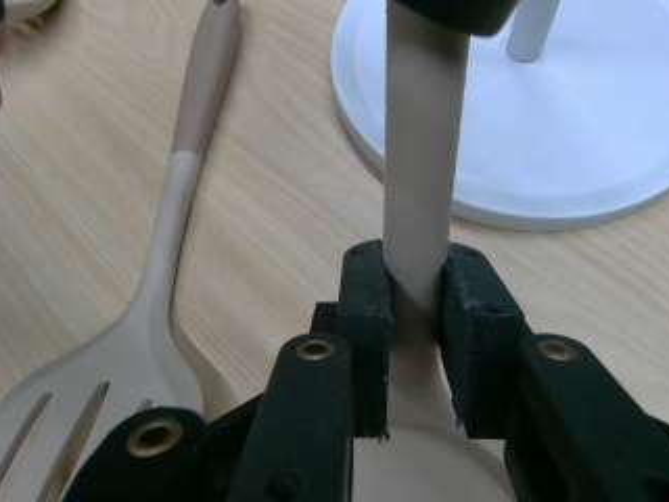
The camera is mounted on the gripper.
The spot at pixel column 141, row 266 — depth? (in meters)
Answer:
0.220 meters
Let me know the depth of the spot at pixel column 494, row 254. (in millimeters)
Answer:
204 millimeters
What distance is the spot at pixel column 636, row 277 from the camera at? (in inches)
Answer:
7.6 inches
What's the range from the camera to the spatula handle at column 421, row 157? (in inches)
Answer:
3.1 inches
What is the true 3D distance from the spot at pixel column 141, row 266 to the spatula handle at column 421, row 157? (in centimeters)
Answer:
17.7 centimeters
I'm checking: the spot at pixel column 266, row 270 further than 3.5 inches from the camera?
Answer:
yes
